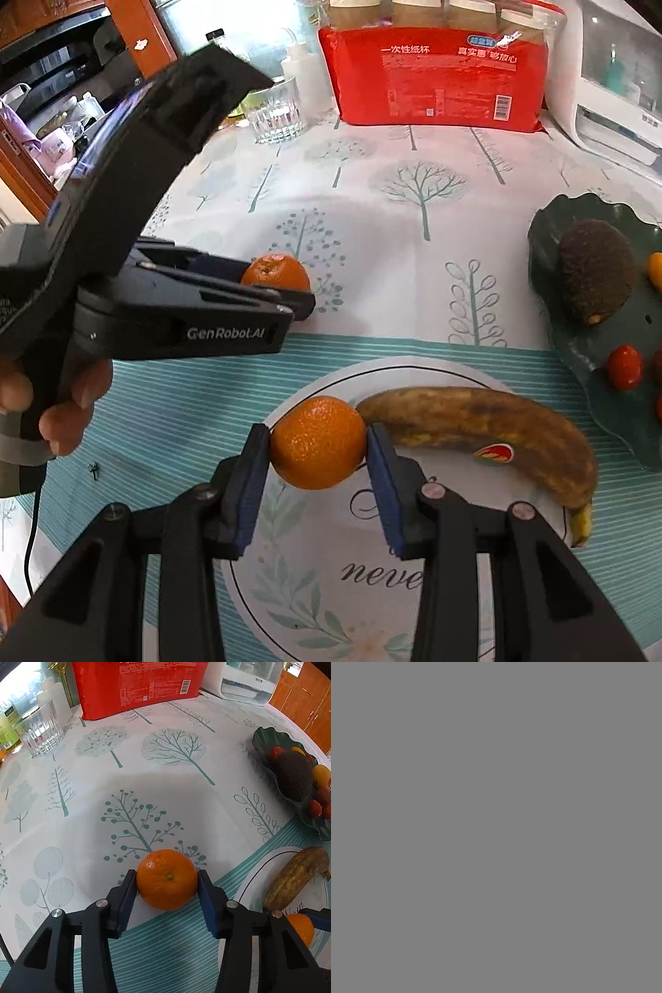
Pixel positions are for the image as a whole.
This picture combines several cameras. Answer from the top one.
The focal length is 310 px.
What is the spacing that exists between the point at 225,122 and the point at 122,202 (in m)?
0.537

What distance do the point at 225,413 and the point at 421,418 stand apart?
12.0 cm

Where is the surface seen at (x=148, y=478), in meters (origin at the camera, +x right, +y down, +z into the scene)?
(-0.124, 0.099, 0.169)

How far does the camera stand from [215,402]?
0.190m

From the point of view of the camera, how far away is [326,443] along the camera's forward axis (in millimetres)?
105

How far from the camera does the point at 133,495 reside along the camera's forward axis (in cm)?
16.3

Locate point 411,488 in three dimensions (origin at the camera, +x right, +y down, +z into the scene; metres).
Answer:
(0.024, 0.045, 0.080)

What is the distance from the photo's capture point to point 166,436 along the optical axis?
0.182 meters

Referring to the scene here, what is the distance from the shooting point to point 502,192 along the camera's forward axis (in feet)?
0.801

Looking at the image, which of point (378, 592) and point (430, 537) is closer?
point (430, 537)

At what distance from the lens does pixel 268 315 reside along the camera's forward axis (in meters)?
0.116

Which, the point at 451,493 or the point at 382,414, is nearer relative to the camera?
the point at 451,493

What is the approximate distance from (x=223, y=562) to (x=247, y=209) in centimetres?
30.2

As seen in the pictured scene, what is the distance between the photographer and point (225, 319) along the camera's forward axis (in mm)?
100

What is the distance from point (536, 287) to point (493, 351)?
5.0cm

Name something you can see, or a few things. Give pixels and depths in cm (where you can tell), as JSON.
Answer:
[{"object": "brown banana", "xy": [474, 422], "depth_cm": 12.6}, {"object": "dark green dish", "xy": [571, 350], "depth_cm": 14.1}, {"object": "white appliance", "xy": [631, 91]}, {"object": "white plate", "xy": [367, 607], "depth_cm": 11.3}, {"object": "smaller orange", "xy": [317, 441], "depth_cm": 10.5}]

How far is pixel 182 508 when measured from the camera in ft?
0.214

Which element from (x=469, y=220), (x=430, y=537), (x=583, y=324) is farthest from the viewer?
(x=469, y=220)
